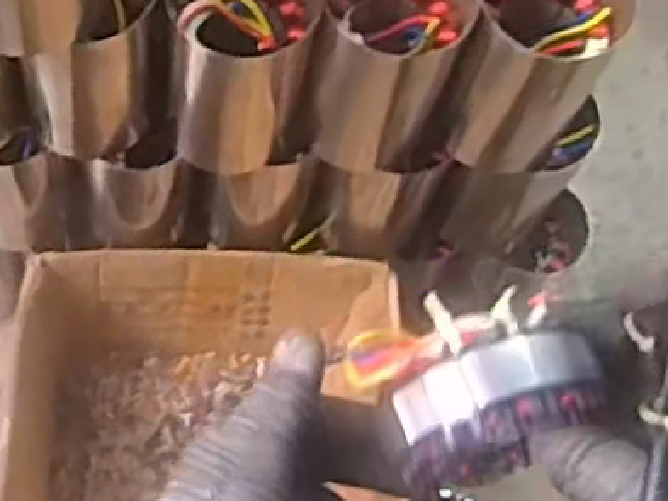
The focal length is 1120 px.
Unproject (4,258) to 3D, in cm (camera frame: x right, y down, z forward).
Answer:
(-27.9, 0.6, 92.2)

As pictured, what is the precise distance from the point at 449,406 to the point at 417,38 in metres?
0.357

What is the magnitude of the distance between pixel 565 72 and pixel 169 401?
43.9 cm

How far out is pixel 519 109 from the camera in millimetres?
764

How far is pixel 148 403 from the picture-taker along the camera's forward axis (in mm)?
959

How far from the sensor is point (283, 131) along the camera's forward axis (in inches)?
30.95

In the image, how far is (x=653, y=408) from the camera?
0.422 meters

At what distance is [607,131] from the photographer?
1159 mm

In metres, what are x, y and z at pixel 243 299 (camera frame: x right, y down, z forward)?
(-0.075, 0.041, 0.914)

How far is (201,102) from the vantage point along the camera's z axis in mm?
735

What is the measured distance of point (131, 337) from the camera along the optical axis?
3.081ft

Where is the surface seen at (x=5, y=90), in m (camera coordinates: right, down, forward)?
(-0.219, -0.107, 0.737)

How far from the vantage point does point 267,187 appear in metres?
0.863

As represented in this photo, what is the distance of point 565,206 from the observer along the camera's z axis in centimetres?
96.2
